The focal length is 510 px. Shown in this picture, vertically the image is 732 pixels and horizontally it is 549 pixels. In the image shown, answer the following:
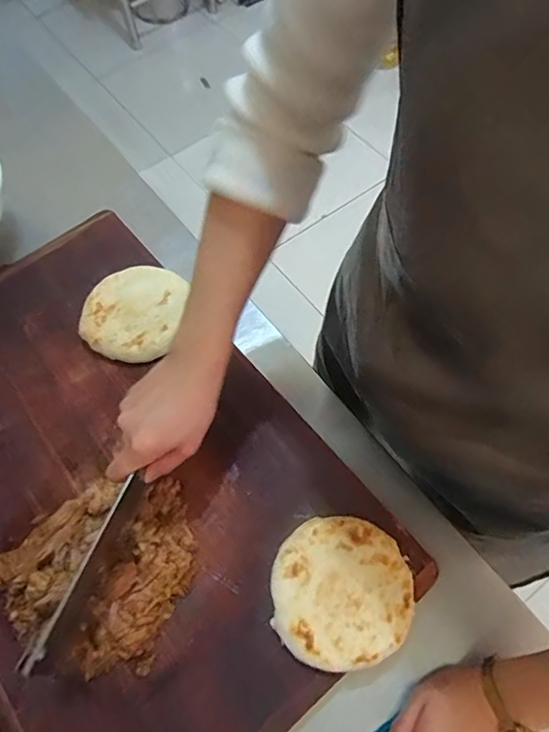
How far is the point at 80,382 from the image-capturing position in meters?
0.568

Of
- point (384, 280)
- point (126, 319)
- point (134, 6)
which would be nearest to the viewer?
point (384, 280)

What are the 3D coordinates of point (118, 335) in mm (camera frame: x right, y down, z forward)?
(-173, -34, 565)

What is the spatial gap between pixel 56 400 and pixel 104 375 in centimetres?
5.8

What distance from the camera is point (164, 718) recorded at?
0.422 metres

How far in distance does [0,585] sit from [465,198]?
0.489 m

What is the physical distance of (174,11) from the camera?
6.860 feet

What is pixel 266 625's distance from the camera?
44.9cm

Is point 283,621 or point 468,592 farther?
point 468,592

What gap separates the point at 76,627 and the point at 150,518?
106mm

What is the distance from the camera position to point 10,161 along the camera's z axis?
0.763 m

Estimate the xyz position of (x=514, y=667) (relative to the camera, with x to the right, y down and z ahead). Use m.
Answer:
(0.185, 0.232, 0.391)

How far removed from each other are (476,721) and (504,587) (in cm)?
17.1

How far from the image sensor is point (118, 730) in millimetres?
420

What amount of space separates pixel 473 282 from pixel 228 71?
2.322 meters

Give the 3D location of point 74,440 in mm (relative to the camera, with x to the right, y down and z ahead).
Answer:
(-211, 78, 537)

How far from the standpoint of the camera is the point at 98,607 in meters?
0.443

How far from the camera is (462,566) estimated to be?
0.573 m

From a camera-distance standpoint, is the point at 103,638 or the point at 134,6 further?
the point at 134,6

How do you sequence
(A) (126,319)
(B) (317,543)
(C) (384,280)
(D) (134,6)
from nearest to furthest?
(C) (384,280), (B) (317,543), (A) (126,319), (D) (134,6)

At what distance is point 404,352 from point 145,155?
1.938 meters

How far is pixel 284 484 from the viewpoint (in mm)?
506
